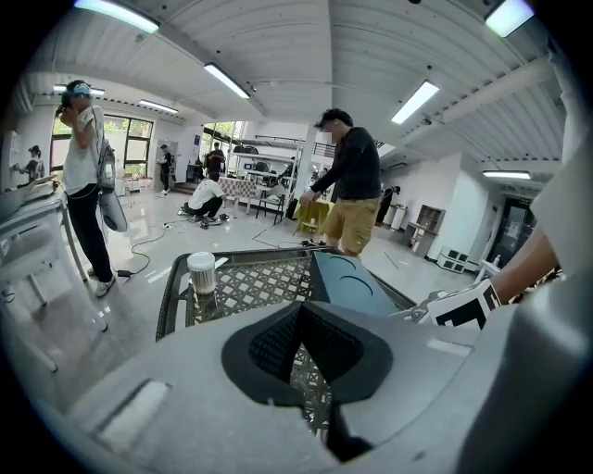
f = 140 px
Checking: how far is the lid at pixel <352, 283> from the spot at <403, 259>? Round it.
3.0 m

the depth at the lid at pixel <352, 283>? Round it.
0.3 m

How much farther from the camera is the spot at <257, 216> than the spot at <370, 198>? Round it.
2.1 m

